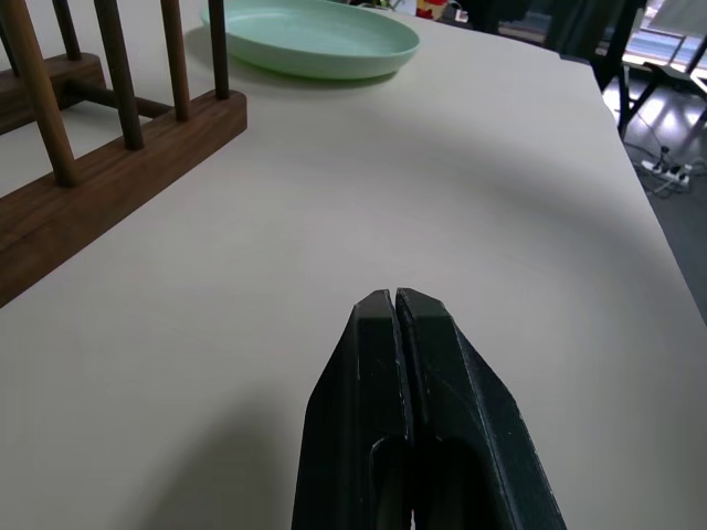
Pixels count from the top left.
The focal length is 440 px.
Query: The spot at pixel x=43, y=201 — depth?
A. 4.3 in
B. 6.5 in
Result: B. 6.5 in
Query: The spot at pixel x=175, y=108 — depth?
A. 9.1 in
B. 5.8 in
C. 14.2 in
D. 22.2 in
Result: A. 9.1 in
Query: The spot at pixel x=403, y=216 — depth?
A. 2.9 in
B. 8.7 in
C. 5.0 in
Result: B. 8.7 in
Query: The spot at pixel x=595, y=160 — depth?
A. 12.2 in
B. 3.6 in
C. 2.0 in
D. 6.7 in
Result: A. 12.2 in
